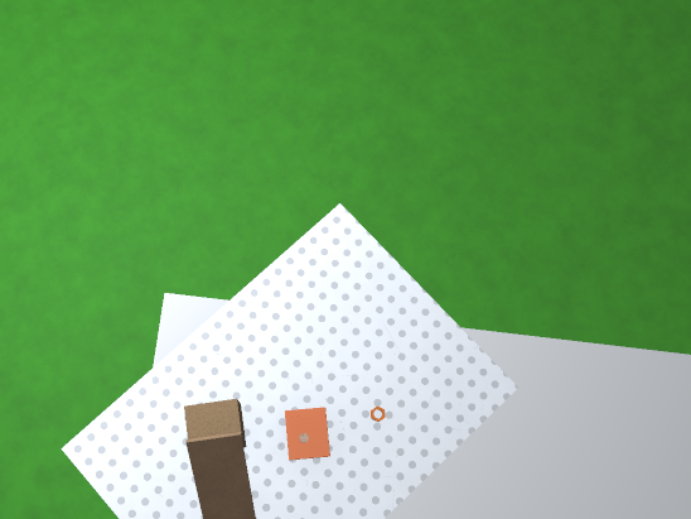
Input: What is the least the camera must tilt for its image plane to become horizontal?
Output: 15 deg
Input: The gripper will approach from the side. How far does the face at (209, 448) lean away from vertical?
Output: 45 deg
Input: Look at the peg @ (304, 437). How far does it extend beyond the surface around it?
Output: 1 cm
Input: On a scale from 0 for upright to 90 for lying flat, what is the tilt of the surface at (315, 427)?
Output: 90 deg
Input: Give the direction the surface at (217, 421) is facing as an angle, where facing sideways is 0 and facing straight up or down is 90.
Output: 90 deg
